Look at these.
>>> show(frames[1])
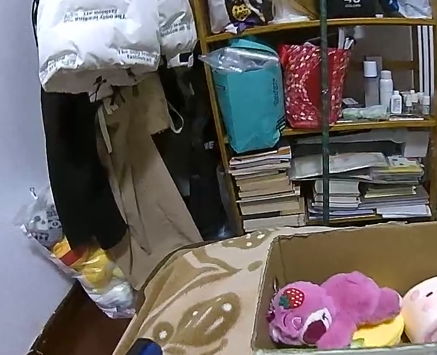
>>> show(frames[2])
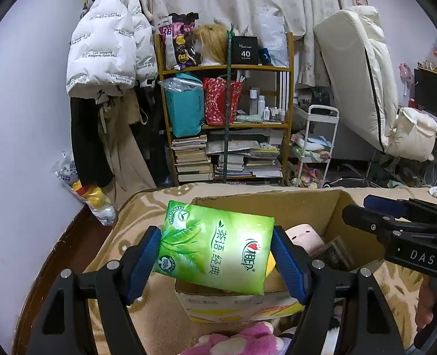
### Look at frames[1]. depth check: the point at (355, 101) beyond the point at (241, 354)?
Yes

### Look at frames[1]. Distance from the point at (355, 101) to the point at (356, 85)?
About 5.5 centimeters.

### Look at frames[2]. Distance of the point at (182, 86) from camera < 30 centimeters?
No

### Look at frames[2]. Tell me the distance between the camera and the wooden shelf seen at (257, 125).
I'd estimate 93.1 centimeters.

